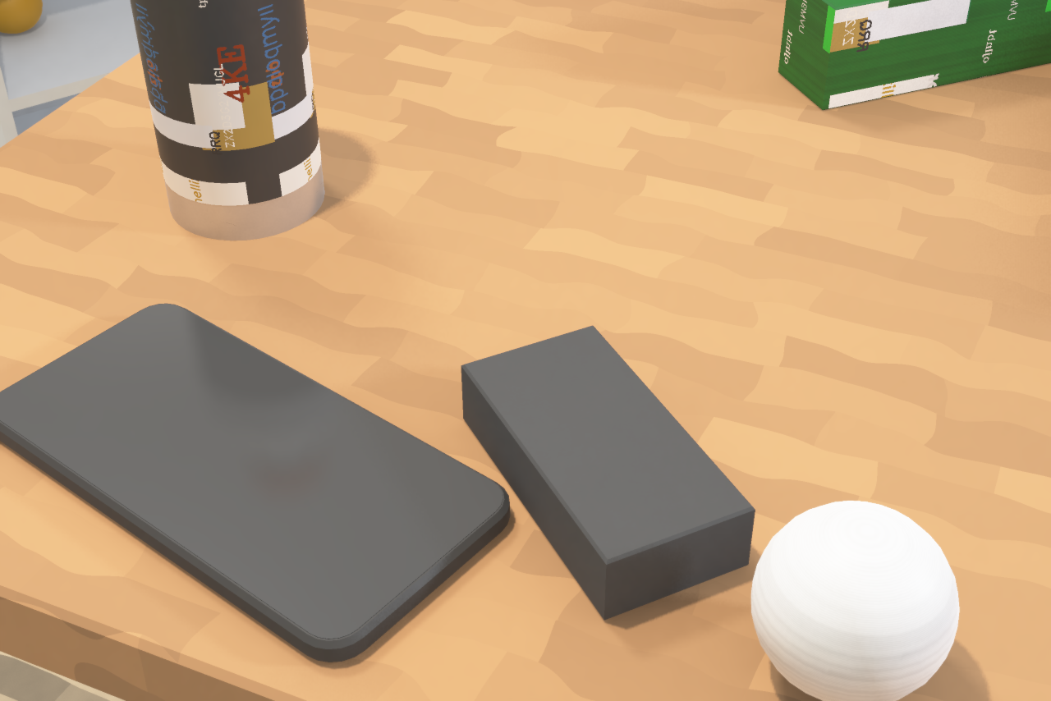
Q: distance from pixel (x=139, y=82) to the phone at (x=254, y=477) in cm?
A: 27.5
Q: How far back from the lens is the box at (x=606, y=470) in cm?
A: 38.5
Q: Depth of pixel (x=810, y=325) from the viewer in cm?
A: 47.4
